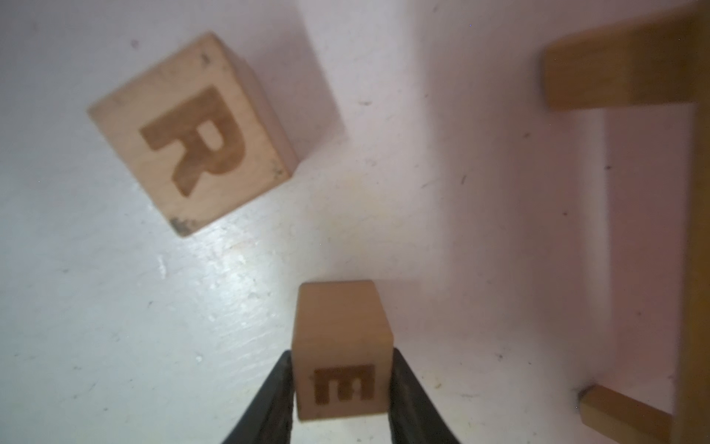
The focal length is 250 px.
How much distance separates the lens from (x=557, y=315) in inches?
4.38

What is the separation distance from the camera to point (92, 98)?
7.1 centimetres

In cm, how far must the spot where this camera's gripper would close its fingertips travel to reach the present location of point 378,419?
5.1

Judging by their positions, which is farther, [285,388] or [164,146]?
[285,388]

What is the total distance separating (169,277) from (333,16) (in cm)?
9.7

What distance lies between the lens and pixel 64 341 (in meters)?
0.09

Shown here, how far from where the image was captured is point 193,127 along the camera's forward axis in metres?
0.05

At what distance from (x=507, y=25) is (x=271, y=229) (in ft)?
0.32

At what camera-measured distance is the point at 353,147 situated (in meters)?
0.08

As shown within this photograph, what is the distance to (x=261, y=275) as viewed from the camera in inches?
3.66

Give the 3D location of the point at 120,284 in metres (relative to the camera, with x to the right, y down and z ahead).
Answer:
(-0.080, 0.021, 0.089)

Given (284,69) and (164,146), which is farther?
(284,69)

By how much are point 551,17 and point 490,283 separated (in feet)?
0.28

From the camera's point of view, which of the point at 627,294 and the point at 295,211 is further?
the point at 627,294

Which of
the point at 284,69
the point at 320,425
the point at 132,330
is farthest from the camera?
the point at 320,425

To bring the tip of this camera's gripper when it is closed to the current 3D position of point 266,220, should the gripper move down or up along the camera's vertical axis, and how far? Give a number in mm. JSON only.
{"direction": "up", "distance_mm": 51}

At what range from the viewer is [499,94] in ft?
0.27

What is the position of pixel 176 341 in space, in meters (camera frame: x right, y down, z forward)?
(-0.066, 0.044, 0.098)

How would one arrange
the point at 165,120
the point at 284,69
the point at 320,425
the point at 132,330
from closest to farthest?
the point at 165,120
the point at 284,69
the point at 132,330
the point at 320,425

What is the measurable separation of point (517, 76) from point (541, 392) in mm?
140

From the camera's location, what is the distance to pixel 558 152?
89 mm

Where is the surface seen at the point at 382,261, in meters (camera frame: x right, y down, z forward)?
(0.015, 0.014, 0.096)

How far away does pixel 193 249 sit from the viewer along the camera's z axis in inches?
3.45

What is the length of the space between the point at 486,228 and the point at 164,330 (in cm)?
13.0

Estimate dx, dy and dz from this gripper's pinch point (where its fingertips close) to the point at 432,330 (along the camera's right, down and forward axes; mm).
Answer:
(37, -6, 13)

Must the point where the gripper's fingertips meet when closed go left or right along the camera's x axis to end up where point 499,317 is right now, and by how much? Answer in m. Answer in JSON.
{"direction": "right", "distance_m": 0.068}

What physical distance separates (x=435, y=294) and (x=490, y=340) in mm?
38
